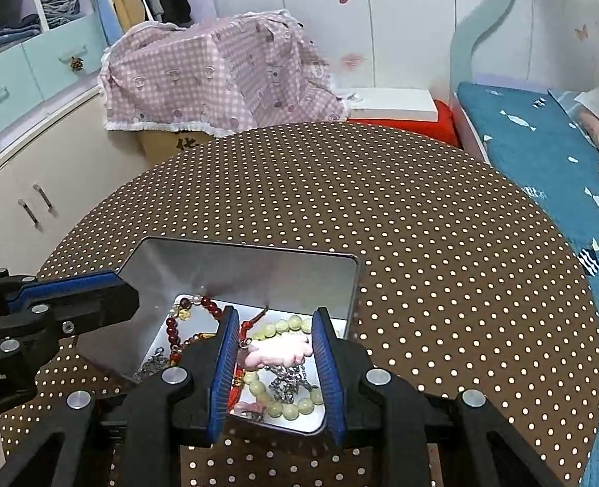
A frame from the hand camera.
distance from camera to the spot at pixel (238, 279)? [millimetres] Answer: Approximately 204mm
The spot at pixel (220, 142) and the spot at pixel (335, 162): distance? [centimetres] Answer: Approximately 18.1cm
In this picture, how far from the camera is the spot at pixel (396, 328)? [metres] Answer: Approximately 0.200m
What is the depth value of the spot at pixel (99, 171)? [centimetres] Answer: Approximately 91.6cm
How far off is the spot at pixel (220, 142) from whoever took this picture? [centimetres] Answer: Approximately 43.5cm
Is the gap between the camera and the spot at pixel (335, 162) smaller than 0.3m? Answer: No
